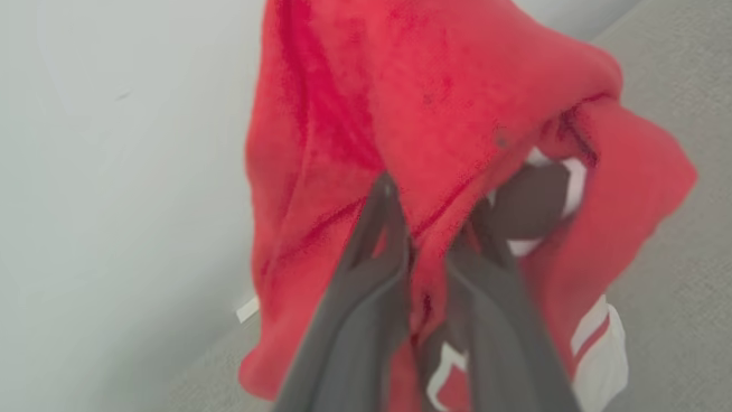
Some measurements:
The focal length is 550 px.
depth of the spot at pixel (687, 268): 14 in
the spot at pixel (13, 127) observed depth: 18 in
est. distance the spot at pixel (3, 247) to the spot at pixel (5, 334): 5 in
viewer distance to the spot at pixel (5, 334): 23 in
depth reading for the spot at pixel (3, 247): 21 in
